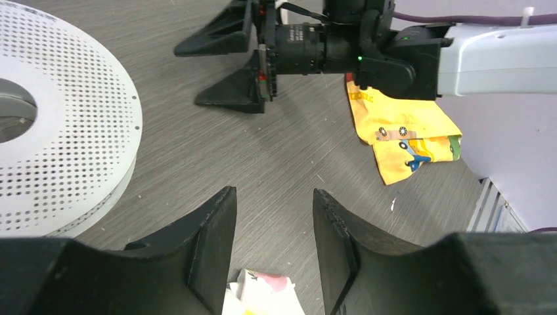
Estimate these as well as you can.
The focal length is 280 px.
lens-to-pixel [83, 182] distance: 206 millimetres
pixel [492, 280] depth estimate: 31 millimetres
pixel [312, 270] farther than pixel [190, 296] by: 279 millimetres
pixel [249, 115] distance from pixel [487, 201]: 570 millimetres
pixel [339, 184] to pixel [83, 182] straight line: 320 millimetres
